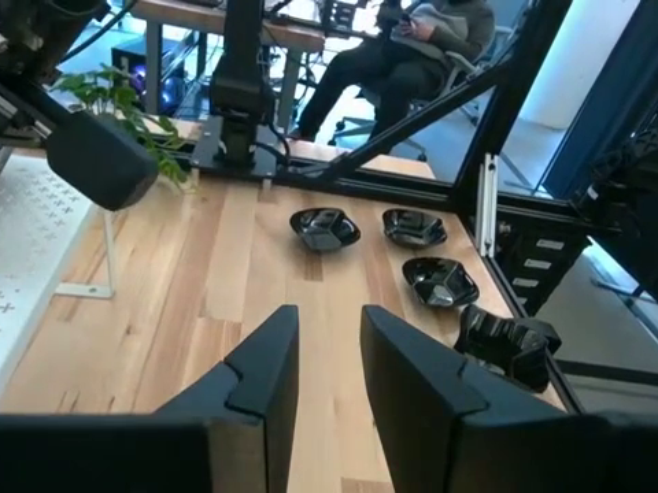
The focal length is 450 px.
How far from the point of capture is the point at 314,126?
2.85 metres

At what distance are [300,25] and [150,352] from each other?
1.72 m

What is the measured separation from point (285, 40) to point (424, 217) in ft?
4.36

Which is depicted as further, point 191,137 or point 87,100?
point 191,137

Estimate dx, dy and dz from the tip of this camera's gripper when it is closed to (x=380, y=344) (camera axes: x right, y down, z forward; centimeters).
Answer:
(0.9, -0.1, -2.0)

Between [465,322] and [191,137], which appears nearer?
[465,322]

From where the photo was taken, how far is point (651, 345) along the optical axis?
1932 millimetres

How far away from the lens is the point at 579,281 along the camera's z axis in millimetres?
2232

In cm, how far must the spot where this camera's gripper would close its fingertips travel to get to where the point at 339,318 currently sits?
36.6

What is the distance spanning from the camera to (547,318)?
1.93 metres

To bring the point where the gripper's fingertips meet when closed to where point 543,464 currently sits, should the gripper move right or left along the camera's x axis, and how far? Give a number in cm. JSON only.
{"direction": "right", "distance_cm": 2.0}

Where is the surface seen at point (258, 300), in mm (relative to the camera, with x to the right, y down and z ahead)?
(-75, 57, 465)

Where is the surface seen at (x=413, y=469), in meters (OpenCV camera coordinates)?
(0.014, 0.038, 0.076)

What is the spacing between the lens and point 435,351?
8.2cm

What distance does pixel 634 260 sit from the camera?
2.27 m

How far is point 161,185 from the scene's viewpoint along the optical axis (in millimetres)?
603

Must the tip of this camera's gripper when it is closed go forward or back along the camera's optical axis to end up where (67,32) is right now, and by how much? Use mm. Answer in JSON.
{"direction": "forward", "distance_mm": 83}

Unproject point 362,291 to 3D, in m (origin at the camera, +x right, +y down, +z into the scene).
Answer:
(0.037, 0.052, 0.519)

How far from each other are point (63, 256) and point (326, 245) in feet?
1.07

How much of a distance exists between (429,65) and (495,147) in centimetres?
216.0

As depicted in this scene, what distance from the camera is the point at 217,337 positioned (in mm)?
411

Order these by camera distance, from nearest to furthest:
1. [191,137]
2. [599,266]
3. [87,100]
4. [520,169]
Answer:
[87,100]
[191,137]
[599,266]
[520,169]

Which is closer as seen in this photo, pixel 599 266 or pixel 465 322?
pixel 465 322

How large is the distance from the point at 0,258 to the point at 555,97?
3.97 metres

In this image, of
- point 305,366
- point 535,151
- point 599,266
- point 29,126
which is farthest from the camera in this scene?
point 535,151

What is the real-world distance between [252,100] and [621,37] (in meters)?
2.83

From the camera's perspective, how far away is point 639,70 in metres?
2.47
